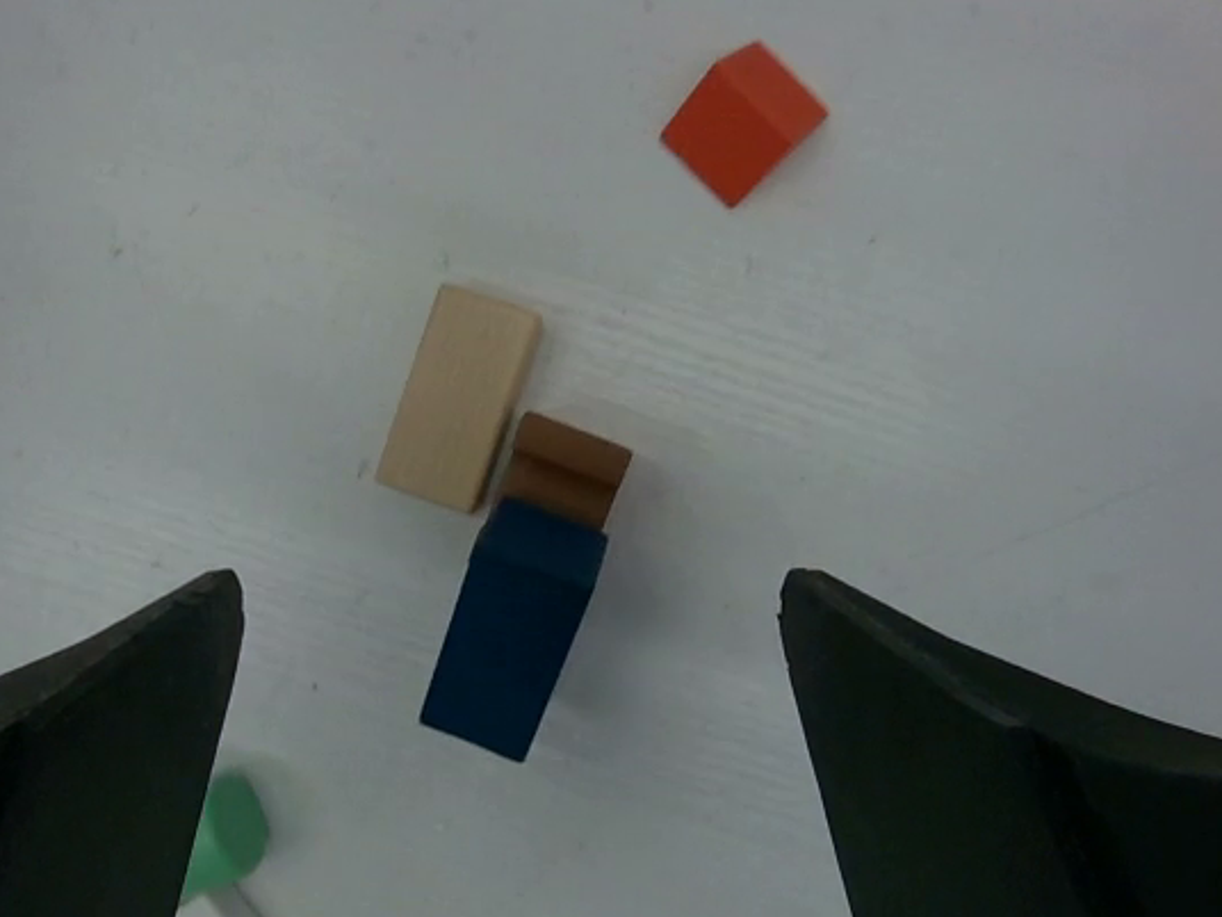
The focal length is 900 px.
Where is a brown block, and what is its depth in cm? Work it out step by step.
Position in the image: (477, 345)
Opposite edges: (425, 499), (493, 300)
Span in pixels = √((493 - 425)² + (499 - 300)²) = 210 px
Real span ≈ 5.7 cm
Distance from the camera = focal length · real span / span in pixels = 900 · 5.7 / 210 = 24.4 cm
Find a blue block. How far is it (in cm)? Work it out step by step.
Position in the image: (534, 569)
Opposite edges: (468, 740), (553, 516)
Span in pixels = √((553 - 468)² + (740 - 516)²) = 240 px
Real span ≈ 6.0 cm
Distance from the camera = focal length · real span / span in pixels = 900 · 6.0 / 240 = 22.5 cm
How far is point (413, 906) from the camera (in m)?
0.266
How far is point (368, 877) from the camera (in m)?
0.267
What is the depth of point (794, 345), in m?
0.246
